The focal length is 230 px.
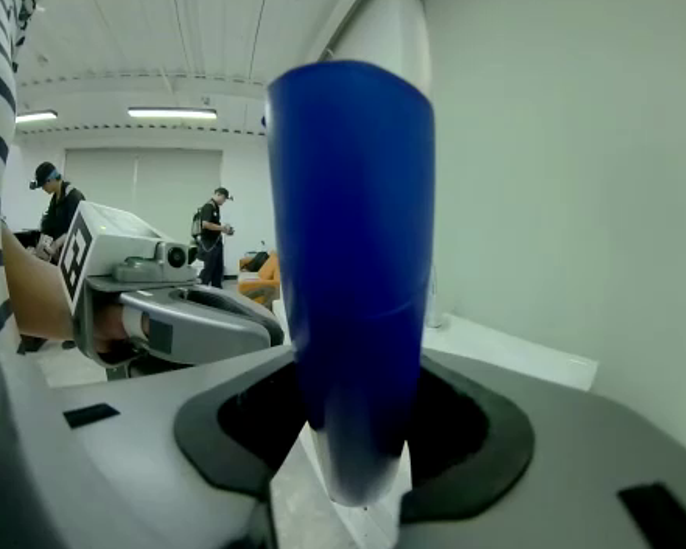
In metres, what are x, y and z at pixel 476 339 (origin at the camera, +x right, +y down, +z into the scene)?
(0.404, 0.213, 0.666)

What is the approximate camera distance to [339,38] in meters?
1.375

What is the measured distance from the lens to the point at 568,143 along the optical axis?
44.2cm

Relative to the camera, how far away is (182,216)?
3.930 meters

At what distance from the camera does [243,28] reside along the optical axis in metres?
1.283

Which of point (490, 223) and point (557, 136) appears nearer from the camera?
point (557, 136)

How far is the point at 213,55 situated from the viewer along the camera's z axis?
62.87 inches

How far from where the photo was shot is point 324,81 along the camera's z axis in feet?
0.139

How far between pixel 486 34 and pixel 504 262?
3.018ft

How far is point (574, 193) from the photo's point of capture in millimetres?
467

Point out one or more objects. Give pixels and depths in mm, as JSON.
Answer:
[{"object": "blue tube", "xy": [352, 280], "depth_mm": 60}]

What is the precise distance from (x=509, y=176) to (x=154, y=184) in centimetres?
525.5

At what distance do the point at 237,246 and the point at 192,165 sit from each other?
5.935 ft

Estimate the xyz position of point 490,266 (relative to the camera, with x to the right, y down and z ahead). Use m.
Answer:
(0.535, -0.012, 0.769)

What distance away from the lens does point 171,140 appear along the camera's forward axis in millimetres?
3464

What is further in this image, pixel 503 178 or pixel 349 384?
pixel 503 178

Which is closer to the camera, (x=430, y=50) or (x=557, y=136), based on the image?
(x=557, y=136)

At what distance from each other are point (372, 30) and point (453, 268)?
148.8cm
